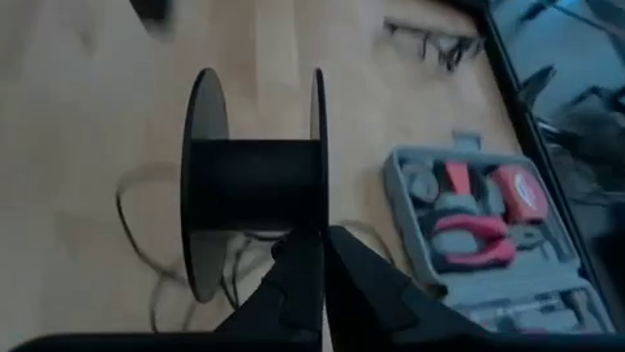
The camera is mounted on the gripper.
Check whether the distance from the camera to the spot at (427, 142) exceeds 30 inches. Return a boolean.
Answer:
false
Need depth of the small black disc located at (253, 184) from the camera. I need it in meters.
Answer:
The camera is 0.117 meters from the small black disc located at (253, 184).
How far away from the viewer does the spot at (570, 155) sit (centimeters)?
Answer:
It's about 223.2 centimeters away.
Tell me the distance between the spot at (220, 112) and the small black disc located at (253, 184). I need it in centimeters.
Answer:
The distance is about 3.7 centimeters.
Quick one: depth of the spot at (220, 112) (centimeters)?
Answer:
Its depth is about 14.1 centimeters.
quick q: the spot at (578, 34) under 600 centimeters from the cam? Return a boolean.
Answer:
true
